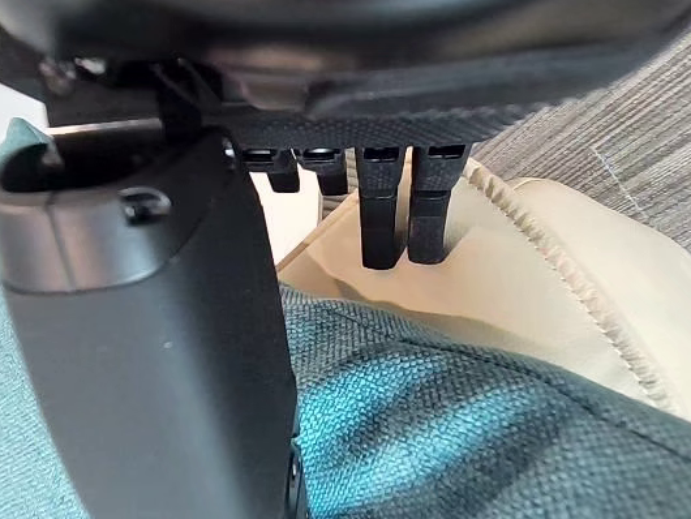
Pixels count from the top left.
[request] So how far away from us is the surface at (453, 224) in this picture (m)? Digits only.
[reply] 0.136
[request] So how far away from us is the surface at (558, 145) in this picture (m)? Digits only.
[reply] 0.569
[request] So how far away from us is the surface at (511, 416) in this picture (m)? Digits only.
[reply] 0.080
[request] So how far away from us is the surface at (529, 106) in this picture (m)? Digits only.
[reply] 0.056
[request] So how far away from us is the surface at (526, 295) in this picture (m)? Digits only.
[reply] 0.126
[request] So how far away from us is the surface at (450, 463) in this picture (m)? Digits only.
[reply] 0.081
